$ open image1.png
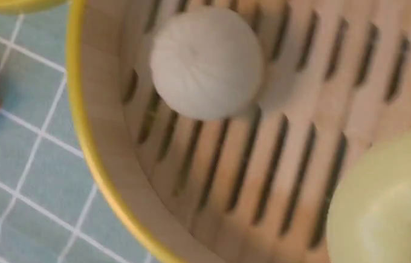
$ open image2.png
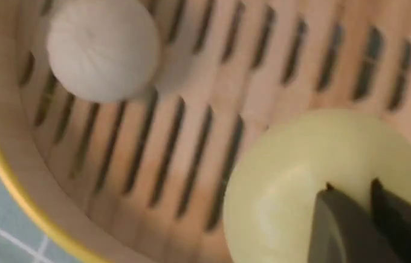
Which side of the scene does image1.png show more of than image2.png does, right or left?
left

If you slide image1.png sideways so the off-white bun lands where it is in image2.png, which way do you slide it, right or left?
left

